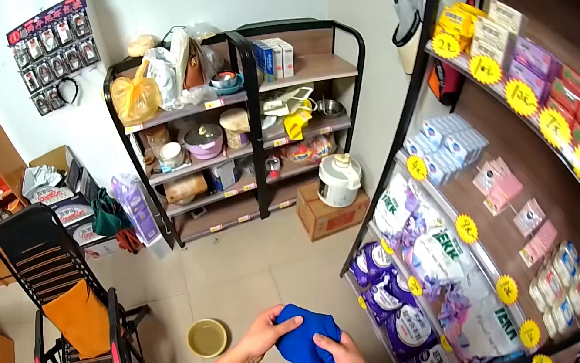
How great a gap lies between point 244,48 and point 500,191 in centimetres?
123.4

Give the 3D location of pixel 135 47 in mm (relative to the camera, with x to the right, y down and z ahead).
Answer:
(-777, -719, 1096)

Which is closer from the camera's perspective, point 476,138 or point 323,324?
point 323,324

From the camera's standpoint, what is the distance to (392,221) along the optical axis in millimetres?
1063

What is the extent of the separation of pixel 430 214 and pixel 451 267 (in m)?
0.23

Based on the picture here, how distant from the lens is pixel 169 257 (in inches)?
71.28

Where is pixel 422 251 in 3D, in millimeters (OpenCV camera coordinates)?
(556, 277, 978)

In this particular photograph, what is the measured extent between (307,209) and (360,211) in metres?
0.41

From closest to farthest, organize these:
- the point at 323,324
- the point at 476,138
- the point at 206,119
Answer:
the point at 323,324 < the point at 476,138 < the point at 206,119

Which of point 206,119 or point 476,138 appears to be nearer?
point 476,138

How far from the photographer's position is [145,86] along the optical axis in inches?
40.84

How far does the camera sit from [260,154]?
5.289 feet

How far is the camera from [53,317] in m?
0.86

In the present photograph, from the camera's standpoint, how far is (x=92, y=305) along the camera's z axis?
3.039 feet

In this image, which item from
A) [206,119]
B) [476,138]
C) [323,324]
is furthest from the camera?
[206,119]

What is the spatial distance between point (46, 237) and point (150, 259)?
1015 millimetres

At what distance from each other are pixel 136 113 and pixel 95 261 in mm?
1469

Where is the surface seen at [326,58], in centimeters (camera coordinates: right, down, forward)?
(26.0, -82.9, 165.6)

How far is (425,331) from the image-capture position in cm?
117.8

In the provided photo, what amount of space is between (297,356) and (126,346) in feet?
3.62

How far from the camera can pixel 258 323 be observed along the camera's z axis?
44.9cm

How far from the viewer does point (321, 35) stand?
1.53 metres
